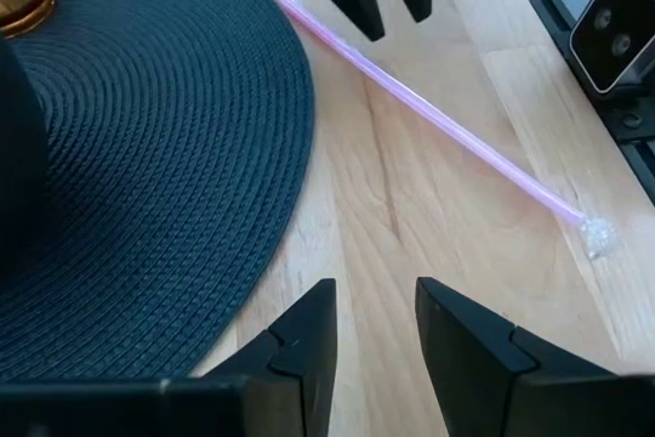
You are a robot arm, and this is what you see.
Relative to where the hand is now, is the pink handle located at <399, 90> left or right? Right
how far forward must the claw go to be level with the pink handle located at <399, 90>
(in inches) About 5.0 inches
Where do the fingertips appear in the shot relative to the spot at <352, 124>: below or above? Below
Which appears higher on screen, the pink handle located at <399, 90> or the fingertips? The pink handle located at <399, 90>
